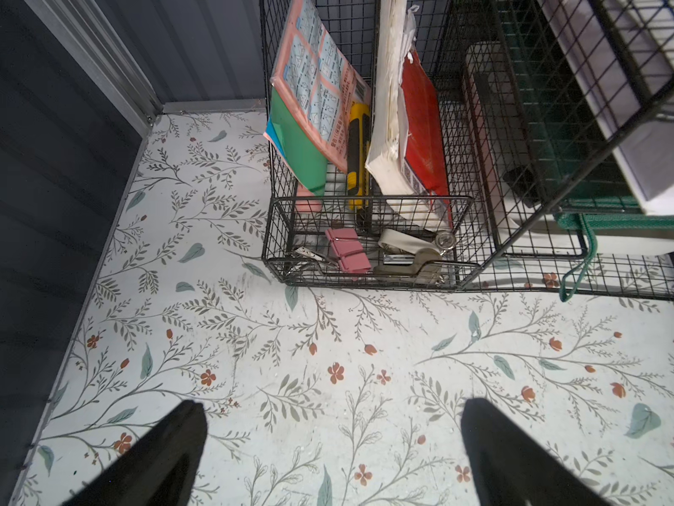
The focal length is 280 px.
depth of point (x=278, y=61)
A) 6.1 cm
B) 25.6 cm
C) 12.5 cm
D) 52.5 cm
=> B
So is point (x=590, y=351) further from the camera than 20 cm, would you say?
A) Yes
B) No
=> A
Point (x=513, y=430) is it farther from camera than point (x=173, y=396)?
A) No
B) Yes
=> A
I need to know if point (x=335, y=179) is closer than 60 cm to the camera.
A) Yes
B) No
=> A
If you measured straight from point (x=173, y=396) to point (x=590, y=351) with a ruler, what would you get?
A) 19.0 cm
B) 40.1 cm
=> B
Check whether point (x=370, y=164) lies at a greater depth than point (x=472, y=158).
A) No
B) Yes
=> A
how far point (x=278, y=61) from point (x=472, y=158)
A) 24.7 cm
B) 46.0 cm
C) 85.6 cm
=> A
